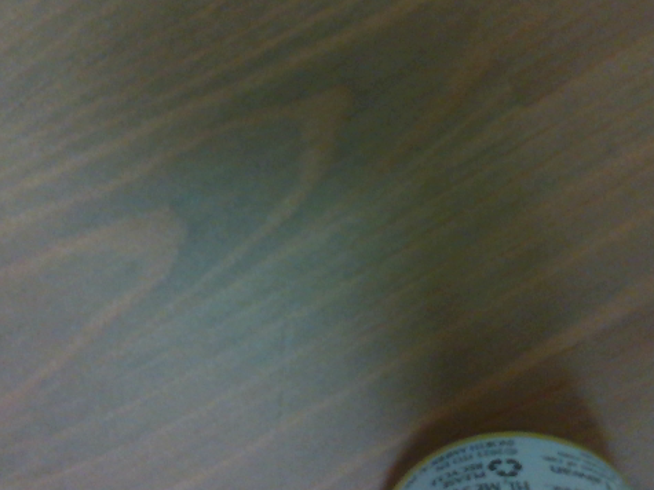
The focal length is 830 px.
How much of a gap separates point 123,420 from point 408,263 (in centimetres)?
6.3

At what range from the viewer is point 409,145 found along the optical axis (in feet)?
0.485

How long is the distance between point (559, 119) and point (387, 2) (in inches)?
1.47

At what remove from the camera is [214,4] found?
0.138m

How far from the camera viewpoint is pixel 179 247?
5.99 inches

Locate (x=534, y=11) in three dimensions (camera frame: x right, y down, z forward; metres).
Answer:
(0.036, -0.040, 0.141)

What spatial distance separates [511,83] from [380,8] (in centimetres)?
2.7

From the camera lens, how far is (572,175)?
5.97 inches

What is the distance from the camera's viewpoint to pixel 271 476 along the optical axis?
0.558 ft

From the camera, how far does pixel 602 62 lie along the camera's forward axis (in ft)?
0.475

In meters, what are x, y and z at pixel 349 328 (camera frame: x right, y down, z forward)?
(0.004, 0.016, 0.160)

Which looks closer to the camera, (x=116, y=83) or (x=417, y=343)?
(x=116, y=83)

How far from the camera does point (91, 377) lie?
0.526 ft

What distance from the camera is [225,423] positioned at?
0.165 m

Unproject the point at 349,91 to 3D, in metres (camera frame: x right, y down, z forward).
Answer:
(0.004, -0.027, 0.144)

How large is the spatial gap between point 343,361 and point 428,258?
26 mm

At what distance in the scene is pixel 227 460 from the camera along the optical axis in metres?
0.168

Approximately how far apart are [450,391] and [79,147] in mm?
84

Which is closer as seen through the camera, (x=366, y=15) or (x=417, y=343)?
(x=366, y=15)

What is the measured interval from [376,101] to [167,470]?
8.3cm
